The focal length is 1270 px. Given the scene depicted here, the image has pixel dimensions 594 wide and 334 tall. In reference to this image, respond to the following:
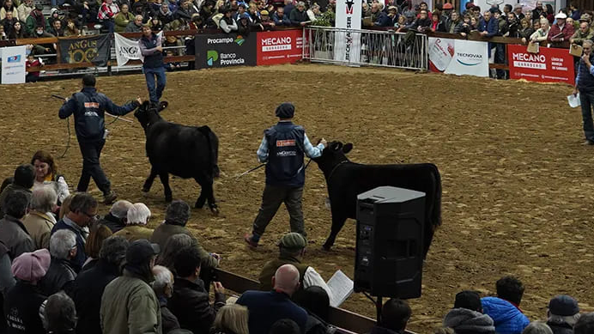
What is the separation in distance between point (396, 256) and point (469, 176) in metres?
8.35

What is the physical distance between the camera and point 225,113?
74.1ft

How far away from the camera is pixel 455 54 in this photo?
92.4 feet

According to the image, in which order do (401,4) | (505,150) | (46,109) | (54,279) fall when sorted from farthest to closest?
(401,4), (46,109), (505,150), (54,279)

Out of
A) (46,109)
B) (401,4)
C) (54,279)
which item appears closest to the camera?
(54,279)

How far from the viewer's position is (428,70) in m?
28.9

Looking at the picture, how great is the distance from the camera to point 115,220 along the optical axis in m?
9.73

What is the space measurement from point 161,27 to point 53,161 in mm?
17705

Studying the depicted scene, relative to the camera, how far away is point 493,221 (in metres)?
14.9

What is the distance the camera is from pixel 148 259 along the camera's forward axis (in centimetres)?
766

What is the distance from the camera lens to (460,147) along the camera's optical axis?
1954cm

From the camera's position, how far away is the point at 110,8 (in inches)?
1218

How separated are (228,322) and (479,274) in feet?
20.3

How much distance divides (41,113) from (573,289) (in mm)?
12826

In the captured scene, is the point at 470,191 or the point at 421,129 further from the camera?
the point at 421,129

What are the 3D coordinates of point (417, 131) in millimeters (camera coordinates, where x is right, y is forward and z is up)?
(1986, 20857, 579)

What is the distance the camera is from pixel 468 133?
20.8 m

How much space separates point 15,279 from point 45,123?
13.5 m

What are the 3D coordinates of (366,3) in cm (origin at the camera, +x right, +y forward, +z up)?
(172, 3108, 401)

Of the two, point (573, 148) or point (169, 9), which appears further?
point (169, 9)

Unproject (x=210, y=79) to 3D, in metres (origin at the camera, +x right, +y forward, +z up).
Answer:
(-1.84, 27.20, 1.87)

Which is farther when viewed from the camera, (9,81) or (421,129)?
(9,81)

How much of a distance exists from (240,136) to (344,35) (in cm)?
1024
